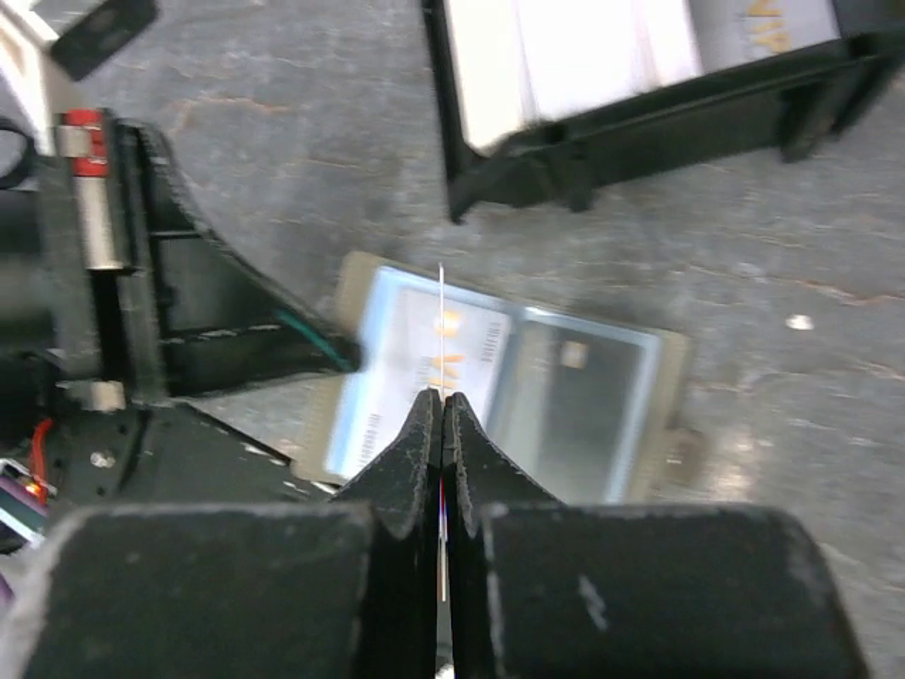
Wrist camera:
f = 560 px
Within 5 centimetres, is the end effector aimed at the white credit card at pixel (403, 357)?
no
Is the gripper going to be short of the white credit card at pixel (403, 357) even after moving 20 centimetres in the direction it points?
no
